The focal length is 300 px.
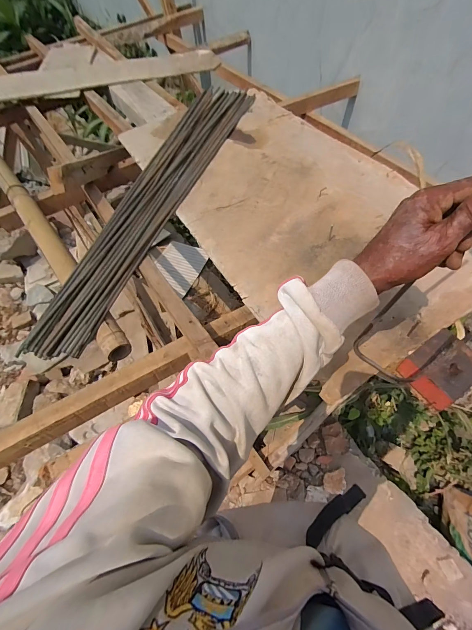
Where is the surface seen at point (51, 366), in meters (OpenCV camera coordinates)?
(-0.891, 0.253, 1.520)

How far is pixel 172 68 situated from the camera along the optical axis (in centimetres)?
131.8

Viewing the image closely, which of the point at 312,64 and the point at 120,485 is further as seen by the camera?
the point at 312,64

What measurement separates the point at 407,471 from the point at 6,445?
183.3 cm

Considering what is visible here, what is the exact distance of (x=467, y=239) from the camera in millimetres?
278

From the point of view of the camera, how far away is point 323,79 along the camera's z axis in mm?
1393

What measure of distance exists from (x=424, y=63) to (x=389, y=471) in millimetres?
1847

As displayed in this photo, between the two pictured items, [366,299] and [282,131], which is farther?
[282,131]

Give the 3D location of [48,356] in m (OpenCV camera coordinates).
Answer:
(-0.337, 0.076, 0.567)

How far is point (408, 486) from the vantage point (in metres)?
1.571

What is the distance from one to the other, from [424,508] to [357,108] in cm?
200.0

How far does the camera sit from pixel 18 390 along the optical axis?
1.436 meters

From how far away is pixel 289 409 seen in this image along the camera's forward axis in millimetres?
1421

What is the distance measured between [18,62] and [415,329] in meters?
2.142

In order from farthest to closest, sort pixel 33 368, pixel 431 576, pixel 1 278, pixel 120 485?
pixel 1 278, pixel 33 368, pixel 431 576, pixel 120 485

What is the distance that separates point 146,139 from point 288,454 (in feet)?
4.056

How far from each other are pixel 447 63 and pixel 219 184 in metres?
0.908

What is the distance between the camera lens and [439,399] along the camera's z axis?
0.461 meters

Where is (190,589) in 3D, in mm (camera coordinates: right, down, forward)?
(-28, 177, 193)

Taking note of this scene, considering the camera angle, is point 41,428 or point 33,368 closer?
point 41,428

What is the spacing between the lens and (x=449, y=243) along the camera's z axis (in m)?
0.256

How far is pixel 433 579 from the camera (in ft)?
3.422

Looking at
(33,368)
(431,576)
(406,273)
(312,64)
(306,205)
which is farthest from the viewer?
(33,368)
